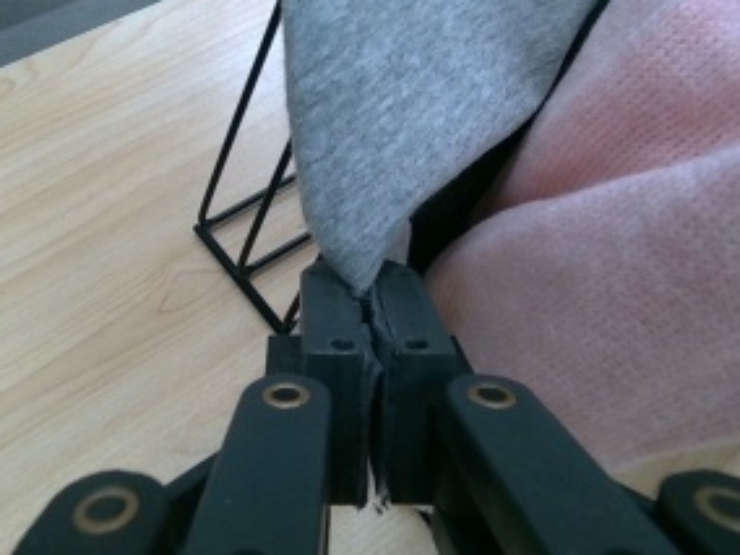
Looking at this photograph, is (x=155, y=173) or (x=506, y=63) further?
(x=155, y=173)

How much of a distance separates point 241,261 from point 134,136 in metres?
0.10

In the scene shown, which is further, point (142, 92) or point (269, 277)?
point (142, 92)

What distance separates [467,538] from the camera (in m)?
0.07

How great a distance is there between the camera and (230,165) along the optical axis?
25.7cm

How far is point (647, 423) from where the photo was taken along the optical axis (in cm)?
10.3

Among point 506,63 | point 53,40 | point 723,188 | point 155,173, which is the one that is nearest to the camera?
point 723,188

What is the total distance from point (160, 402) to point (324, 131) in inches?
5.50

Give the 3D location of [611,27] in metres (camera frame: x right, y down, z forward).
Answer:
(0.045, -0.048, 0.113)

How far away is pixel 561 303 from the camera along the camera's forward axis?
0.338 ft

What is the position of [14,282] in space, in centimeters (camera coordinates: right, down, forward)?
(-14.3, 0.2, 21.0)

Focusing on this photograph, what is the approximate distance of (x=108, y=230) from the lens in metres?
0.23

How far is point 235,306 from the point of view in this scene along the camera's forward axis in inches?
8.56

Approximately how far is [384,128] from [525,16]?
0.120ft

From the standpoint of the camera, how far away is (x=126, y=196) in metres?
0.24

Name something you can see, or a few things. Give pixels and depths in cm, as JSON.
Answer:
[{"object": "pink cloth", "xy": [683, 222], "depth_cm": 8.5}]

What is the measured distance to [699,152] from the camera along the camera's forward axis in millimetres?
98
